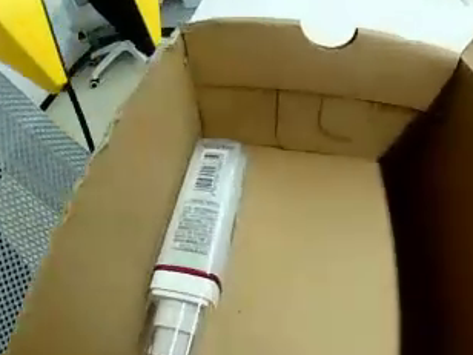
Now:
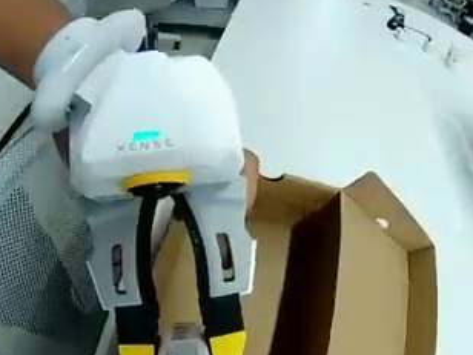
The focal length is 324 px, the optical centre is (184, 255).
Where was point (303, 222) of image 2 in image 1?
[398, 142]
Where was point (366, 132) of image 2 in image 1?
hidden
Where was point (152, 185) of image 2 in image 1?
moved
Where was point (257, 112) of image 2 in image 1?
hidden
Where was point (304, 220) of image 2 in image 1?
[401, 138]
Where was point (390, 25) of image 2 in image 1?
out of view
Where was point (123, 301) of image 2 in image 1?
moved
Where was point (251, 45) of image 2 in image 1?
out of view
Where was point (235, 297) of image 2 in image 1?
moved
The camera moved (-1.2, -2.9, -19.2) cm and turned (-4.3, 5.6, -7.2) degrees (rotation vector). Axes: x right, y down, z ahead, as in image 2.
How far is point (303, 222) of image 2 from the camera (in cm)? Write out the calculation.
Match in image 1: (398, 142)
Lens distortion: too large to triangulate
Estimated depth ≈ 35.6 cm
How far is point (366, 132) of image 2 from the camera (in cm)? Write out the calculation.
Match in image 1: hidden, so can't triangulate
Estimated depth ≈ 45.7 cm
